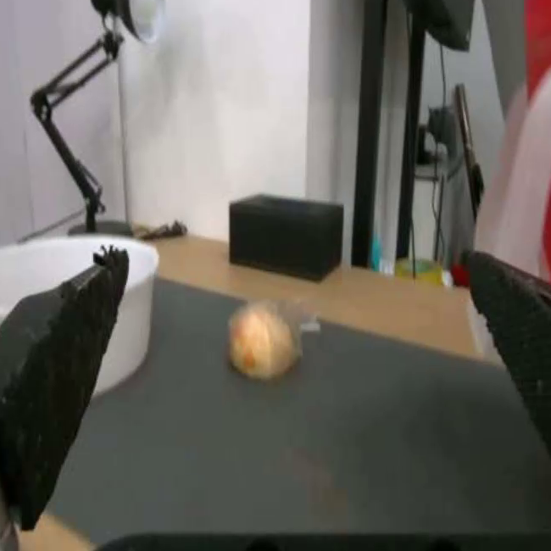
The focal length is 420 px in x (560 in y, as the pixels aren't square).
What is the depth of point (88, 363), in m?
0.101
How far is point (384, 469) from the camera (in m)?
0.366
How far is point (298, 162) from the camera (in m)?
0.881
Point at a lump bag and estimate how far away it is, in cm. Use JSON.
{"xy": [265, 342], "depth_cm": 46.6}
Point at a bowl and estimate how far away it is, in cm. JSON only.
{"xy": [16, 271], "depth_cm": 53.3}
